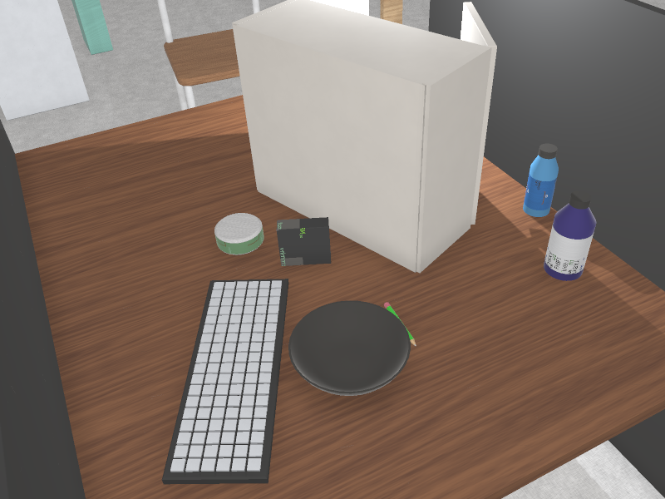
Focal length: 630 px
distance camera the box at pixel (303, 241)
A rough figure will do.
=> Close to 105 cm.
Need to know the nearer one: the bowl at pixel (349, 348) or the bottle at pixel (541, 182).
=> Going with the bowl.
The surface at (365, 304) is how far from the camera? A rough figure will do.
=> Looks like 94 cm.
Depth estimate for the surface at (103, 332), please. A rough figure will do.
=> 98 cm.
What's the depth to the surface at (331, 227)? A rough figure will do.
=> It's roughly 115 cm from the lens.
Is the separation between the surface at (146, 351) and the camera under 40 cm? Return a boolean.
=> false
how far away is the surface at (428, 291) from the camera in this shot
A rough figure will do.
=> About 102 cm from the camera.
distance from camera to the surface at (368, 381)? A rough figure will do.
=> That's 88 cm.
